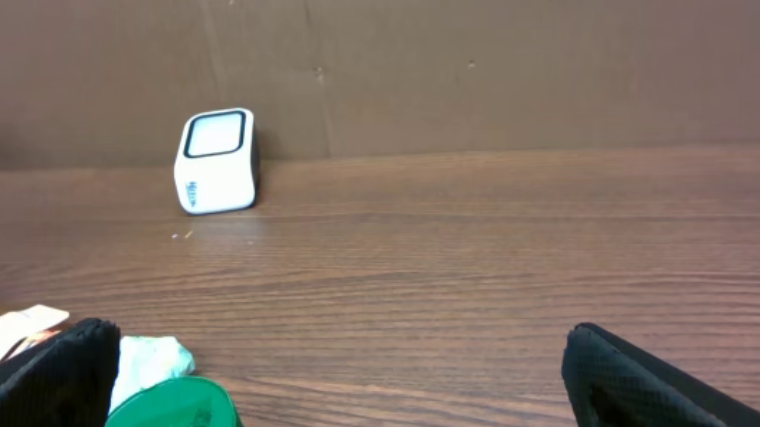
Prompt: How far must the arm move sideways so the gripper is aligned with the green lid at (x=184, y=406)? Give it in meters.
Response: Left by 0.072 meters.

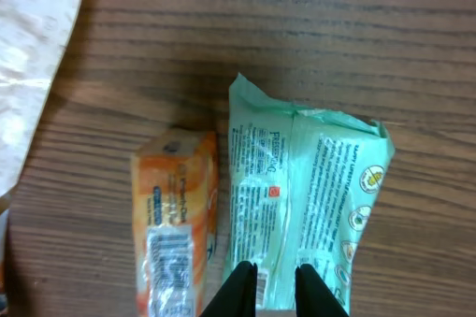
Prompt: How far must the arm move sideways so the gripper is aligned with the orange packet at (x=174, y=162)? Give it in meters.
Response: Left by 0.036 meters.

